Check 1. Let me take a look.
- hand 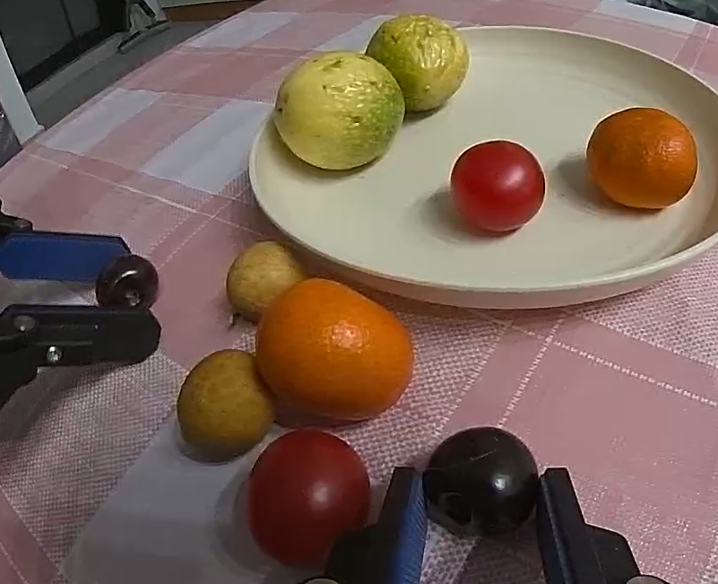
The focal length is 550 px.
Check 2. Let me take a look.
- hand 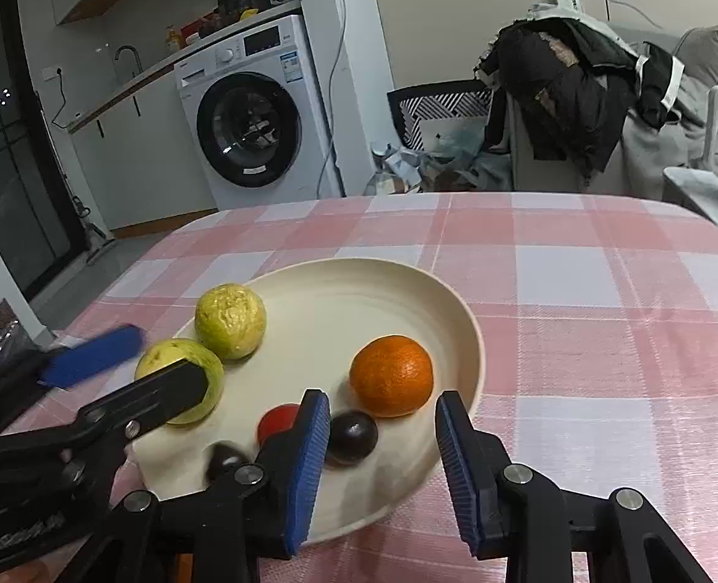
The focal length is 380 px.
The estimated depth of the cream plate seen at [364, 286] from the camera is 27.0 cm.
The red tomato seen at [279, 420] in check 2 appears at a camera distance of 16.6 cm.
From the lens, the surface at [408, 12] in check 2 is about 150.4 cm away.
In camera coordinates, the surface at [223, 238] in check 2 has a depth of 44.3 cm.
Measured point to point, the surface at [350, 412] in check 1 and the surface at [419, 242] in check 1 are 7.4 cm apart.
